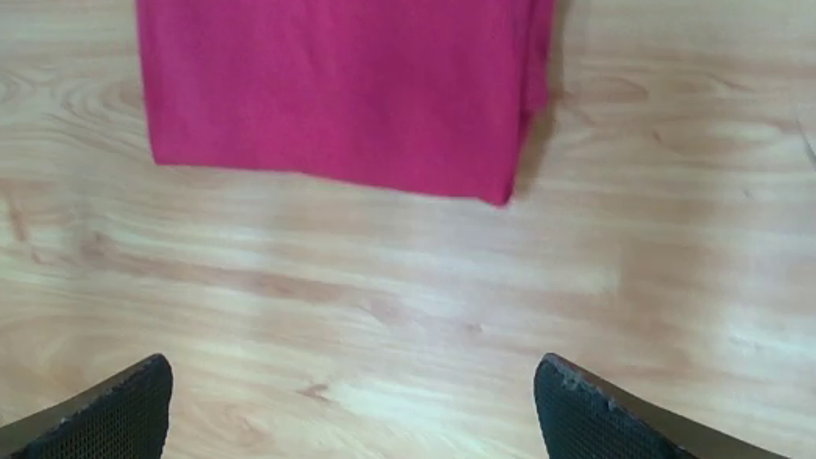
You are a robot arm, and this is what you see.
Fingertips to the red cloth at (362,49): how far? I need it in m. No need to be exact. 0.19 m.
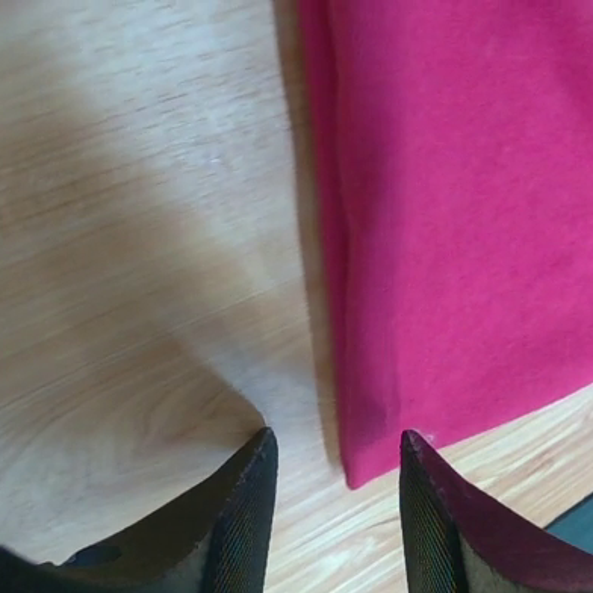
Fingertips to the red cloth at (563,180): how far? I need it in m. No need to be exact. 0.09 m.
